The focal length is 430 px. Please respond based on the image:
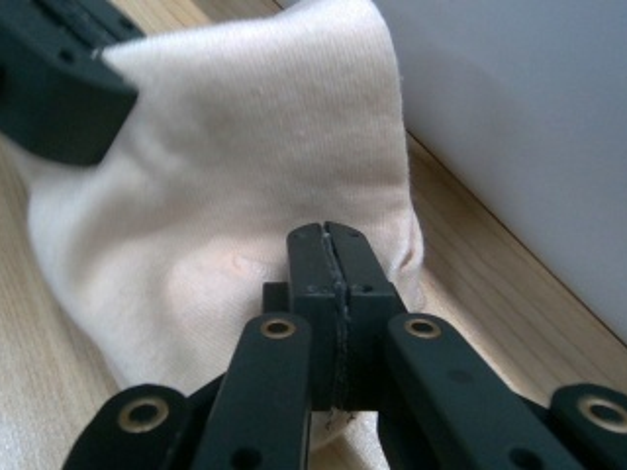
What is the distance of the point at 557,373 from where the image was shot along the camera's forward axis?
0.11 m

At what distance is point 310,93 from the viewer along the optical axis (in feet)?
0.25

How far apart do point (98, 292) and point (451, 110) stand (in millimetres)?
104

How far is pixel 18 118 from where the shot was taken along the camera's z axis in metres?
0.07

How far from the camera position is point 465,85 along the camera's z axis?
0.376 feet

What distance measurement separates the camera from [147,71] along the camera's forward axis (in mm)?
80

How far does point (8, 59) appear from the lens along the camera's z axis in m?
0.06

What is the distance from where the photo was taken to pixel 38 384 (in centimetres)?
10.4

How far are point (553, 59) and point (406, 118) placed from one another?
0.198 ft

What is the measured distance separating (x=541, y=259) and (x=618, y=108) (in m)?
0.05

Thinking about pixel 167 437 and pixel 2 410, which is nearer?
pixel 167 437

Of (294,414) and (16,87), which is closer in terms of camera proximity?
(294,414)

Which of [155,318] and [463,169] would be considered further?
[463,169]

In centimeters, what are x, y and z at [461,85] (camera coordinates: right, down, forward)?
(3.9, -4.0, 11.6)

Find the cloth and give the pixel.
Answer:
(234, 167)

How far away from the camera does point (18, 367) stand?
0.11 m

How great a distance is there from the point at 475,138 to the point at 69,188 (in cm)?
10.6

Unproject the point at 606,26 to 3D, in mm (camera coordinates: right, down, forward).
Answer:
(51, -37, 77)
